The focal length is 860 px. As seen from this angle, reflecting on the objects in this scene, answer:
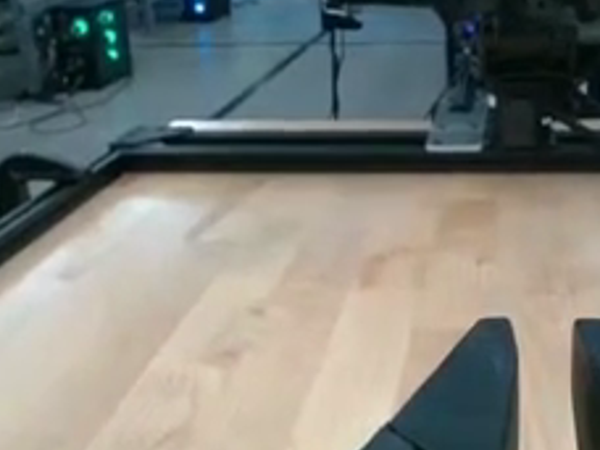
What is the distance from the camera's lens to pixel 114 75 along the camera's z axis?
16.557ft

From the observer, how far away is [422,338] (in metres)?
0.484

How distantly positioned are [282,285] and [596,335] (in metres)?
0.474

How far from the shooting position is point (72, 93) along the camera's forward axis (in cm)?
484.1

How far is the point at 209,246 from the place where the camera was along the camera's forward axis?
642mm

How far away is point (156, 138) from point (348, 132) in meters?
0.183

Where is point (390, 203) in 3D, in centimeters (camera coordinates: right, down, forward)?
(7.5, -1.7, 69.2)

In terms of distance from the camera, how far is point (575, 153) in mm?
721

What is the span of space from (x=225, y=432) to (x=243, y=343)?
0.085 m

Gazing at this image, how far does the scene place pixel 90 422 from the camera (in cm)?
44.4

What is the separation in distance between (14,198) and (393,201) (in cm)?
32.1

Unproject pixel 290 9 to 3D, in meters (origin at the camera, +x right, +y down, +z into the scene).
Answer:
(-0.047, -1.485, 5.932)

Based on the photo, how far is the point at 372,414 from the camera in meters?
0.420

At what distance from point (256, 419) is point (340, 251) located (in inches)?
7.97

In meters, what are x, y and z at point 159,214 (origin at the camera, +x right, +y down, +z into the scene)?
(-0.108, -0.009, 0.712)

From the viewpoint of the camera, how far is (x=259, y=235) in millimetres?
650

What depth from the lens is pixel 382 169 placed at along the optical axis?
765 millimetres

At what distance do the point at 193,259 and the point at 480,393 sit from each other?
21.66 inches
